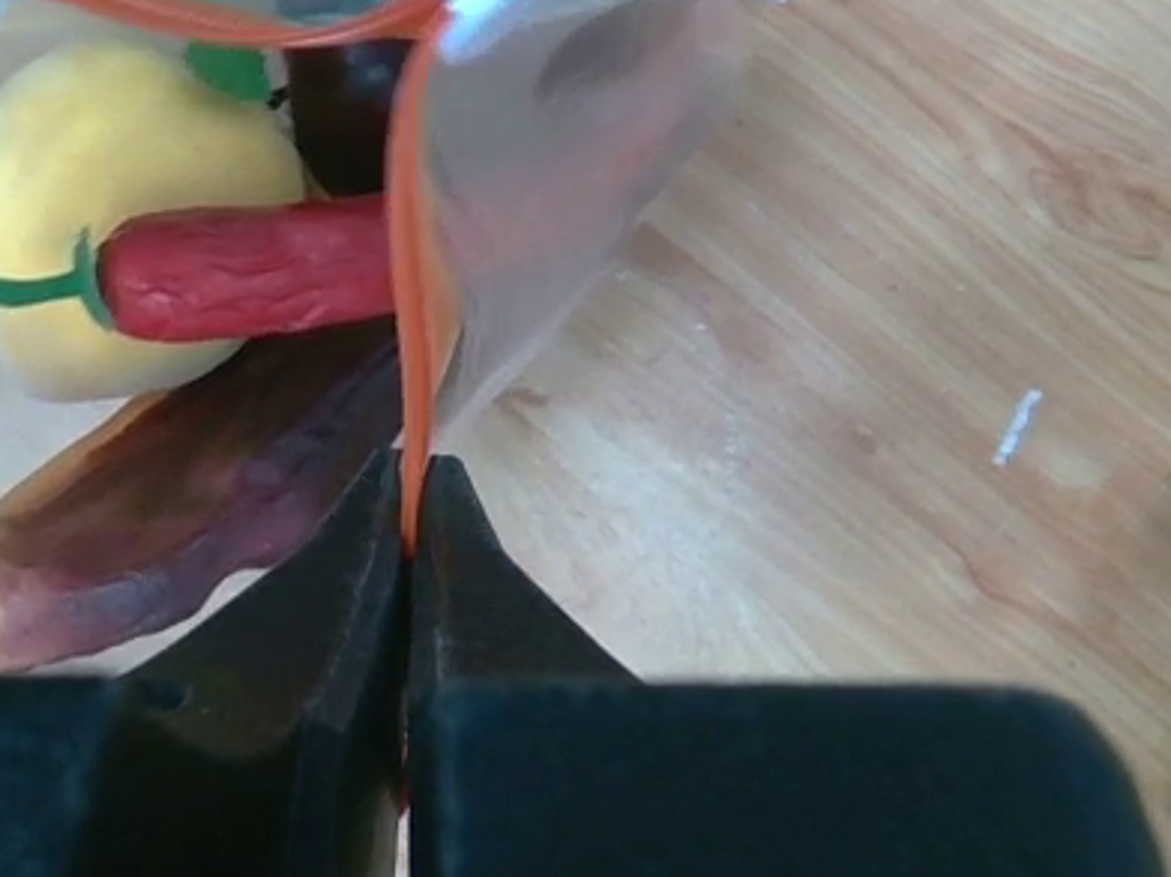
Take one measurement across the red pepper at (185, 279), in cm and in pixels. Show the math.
True span ≈ 2.4 cm
Edge pixels: (178, 210), (191, 339)
Span in the image = √((191 - 178)² + (339 - 210)²) = 130 px
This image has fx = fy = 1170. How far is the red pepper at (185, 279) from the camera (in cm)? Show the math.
Depth = focal length · true span / span in the image = 1170 · 2.4 / 130 = 21.6 cm
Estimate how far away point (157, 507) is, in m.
0.229
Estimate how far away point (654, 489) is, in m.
0.374
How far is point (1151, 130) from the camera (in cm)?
35.9
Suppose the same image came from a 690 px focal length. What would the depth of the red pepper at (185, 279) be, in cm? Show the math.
Depth = focal length · true span / span in the image = 690 · 2.4 / 130 = 12.7 cm
